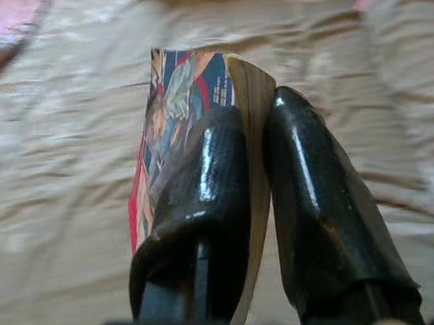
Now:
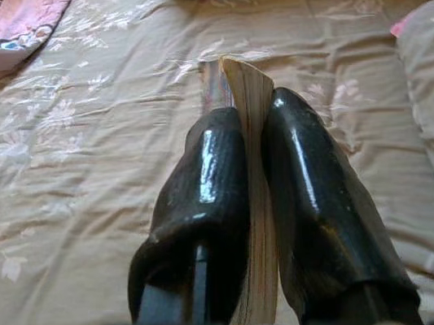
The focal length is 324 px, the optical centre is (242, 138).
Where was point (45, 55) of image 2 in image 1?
[28, 52]
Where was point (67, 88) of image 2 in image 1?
[53, 81]
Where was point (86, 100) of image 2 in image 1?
[73, 89]
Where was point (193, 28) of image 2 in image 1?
[172, 17]
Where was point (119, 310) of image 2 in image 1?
[121, 270]
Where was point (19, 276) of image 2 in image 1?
[22, 250]
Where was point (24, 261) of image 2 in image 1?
[25, 236]
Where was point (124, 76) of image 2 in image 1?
[108, 66]
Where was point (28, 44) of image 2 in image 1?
[8, 42]
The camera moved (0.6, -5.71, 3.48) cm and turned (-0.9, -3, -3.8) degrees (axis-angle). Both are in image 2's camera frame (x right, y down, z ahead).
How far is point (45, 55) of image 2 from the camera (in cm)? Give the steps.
Same point in image 1: (28, 52)
Lens distortion: small
Corrected for the turn = (28, 52) rotated by (0.9, 3, 3.8) degrees = (57, 36)
Parallax in y = 36 - 55 = -19 px
Pixels from centre = 36 - 138 = -102 px
Depth = (focal length * move down - pixels from centre * move ahead) / parallax = (324 * (-5.71) - (-102) * 3.48) / (-19) = (-1850.04 - (-354.96)) / (-19) = -1495.08 / (-19) = 78.7 cm
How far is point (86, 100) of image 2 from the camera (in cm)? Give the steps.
Same point in image 1: (73, 89)
Lens distortion: small
Corrected for the turn = (73, 89) rotated by (0.9, 3, 3.8) degrees = (97, 75)
Parallax in y = 75 - 100 = -25 px
Pixels from centre = 75 - 138 = -63 px
Depth = (focal length * move down - pixels from centre * move ahead) / parallax = (324 * (-5.71) - (-63) * 3.48) / (-25) = (-1850.04 - (-219.24)) / (-25) = -1630.8 / (-25) = 65.2 cm
